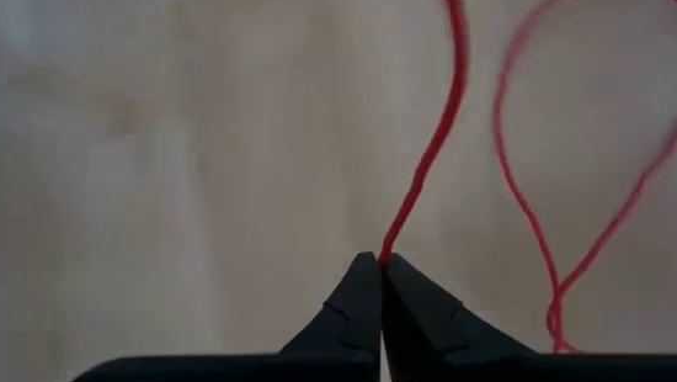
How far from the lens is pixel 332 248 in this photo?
0.625ft

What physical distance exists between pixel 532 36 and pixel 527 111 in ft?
0.10

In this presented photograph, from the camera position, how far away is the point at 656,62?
141mm

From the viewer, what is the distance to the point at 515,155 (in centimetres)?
15.9

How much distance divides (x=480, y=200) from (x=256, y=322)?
0.13 m

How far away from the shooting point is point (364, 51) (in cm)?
18.7

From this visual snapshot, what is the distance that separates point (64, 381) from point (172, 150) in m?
0.18

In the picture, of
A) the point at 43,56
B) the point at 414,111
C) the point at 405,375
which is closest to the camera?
the point at 405,375

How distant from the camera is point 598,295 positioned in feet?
0.48

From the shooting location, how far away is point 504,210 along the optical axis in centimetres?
16.0

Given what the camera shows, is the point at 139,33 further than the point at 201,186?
Yes

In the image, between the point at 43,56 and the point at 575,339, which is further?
the point at 43,56

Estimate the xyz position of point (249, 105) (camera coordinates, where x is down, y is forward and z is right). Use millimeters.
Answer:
(-45, 214, -47)

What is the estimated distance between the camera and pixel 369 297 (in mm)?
75

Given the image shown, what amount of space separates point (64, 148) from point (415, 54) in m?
0.24

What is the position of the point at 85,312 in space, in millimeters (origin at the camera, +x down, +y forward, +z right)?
(80, 262, -166)

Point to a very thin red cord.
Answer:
(417, 185)

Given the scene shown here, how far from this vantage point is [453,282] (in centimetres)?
16.7
